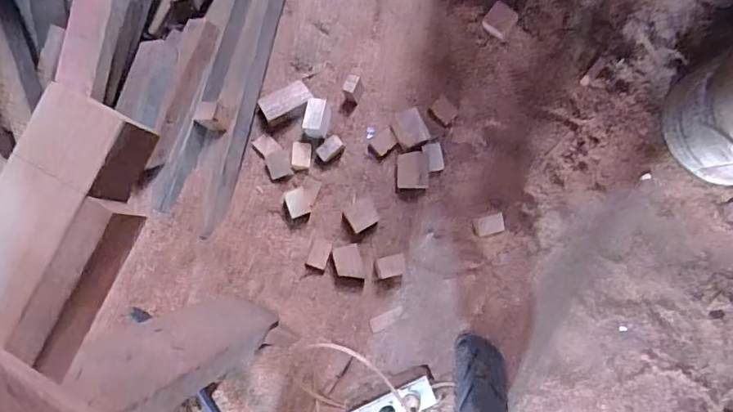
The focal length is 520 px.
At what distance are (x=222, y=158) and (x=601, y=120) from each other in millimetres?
805

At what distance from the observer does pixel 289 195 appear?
1121 mm

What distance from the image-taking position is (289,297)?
1.083 metres

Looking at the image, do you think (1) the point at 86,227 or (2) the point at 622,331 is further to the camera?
(2) the point at 622,331

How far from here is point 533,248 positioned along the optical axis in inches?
45.28

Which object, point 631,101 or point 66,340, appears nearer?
point 66,340

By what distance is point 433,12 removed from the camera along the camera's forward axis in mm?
1162

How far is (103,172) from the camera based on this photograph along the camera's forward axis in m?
0.299

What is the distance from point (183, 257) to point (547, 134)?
0.807m

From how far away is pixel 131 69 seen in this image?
101.9 cm

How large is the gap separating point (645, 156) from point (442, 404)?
0.689 meters

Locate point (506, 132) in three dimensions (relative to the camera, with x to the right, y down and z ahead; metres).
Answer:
(0.309, -0.161, 1.155)

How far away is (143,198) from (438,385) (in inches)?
28.50

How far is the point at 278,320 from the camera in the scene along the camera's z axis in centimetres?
107.4

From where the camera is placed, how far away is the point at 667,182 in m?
1.127

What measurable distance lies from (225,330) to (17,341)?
21.78 inches

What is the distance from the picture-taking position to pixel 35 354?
0.970 ft

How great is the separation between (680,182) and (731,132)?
215 millimetres

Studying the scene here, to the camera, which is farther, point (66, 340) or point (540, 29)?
point (540, 29)

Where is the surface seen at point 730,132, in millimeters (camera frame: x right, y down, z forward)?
(645, -130, 928)

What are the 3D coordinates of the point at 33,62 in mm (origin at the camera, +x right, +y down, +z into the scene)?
(-591, -255, 933)
